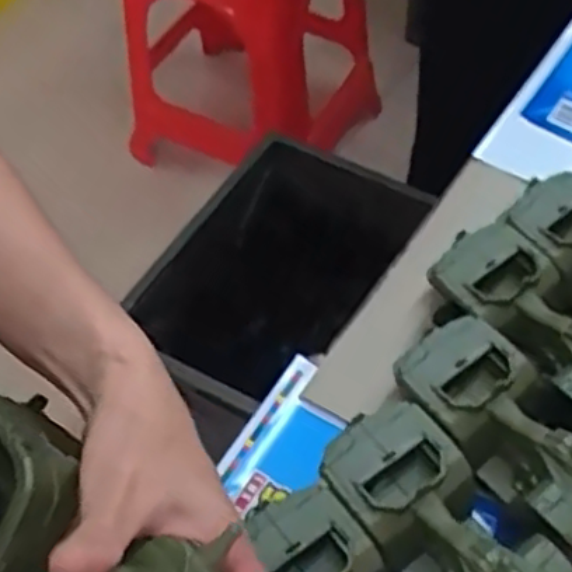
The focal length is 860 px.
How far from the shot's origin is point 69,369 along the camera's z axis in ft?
1.24

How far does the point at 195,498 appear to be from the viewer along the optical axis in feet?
1.14

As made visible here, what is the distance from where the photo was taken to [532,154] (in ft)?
2.61

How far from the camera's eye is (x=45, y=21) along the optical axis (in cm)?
202.5

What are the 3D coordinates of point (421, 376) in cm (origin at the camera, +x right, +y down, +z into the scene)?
(8.8, 5.9, 54.5)

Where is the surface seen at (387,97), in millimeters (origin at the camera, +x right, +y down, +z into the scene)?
(234, -418, 1954)

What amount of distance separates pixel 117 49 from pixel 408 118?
2.192 ft

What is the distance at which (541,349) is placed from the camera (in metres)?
0.58

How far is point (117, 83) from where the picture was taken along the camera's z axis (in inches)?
80.51

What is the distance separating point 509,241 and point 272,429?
21.9cm

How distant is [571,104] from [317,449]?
1.365 feet

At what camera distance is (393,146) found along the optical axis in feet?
6.48

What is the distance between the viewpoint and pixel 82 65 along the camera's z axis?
80.51 inches

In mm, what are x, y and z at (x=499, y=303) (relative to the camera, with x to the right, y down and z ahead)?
(150, 13, 588)

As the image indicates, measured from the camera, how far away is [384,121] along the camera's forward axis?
6.501 ft
